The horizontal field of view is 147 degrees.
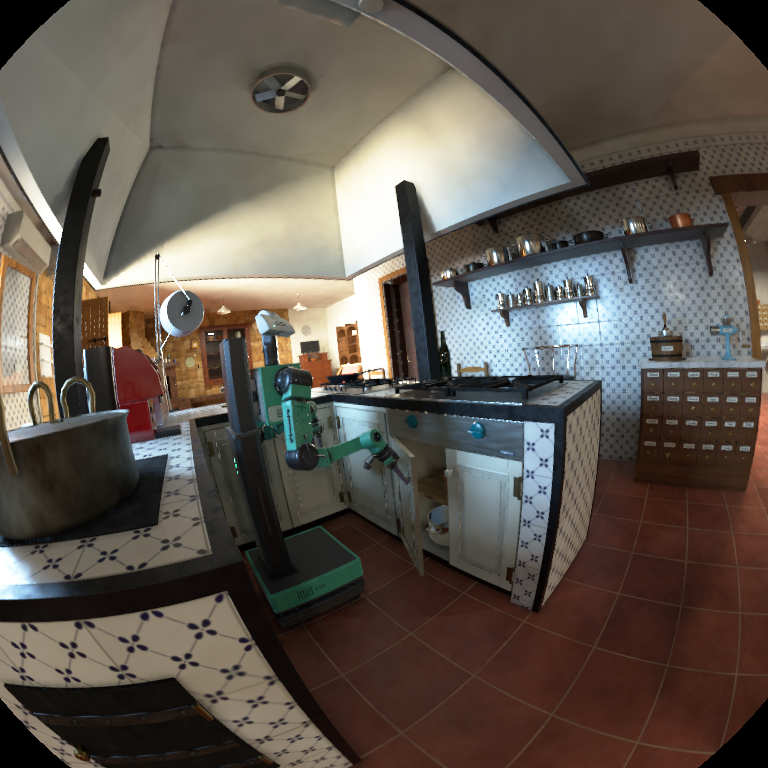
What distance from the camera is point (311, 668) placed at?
72.7cm

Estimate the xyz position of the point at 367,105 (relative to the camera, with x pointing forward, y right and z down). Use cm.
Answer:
(146.0, -11.6, -196.6)

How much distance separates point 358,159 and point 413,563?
9.593 ft

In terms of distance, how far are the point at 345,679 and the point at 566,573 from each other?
107.6 cm

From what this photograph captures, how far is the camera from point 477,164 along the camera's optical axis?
1.425 meters

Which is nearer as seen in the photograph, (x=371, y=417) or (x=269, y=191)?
(x=371, y=417)

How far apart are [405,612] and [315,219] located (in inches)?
115.56

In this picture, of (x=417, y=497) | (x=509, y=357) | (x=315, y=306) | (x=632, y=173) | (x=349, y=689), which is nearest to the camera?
(x=349, y=689)

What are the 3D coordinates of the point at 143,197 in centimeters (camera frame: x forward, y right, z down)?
(141.6, -181.2, -140.5)

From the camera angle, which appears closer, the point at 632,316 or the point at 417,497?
the point at 417,497

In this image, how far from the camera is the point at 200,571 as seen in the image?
233mm

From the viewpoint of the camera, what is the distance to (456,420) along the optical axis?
1.126 meters

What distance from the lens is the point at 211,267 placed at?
2043 mm

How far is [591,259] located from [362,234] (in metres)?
2.051

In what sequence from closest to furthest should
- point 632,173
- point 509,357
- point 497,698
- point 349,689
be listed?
point 497,698 → point 349,689 → point 632,173 → point 509,357

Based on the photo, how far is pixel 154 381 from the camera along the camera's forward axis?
0.905 metres

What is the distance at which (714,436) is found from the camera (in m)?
1.083

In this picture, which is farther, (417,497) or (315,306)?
(315,306)

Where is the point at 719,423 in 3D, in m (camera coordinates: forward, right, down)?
(1.052, 2.213, 0.261)

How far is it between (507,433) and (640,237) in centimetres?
199.0

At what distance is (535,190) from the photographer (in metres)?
1.279

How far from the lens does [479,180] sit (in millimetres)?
1479

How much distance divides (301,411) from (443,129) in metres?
1.920
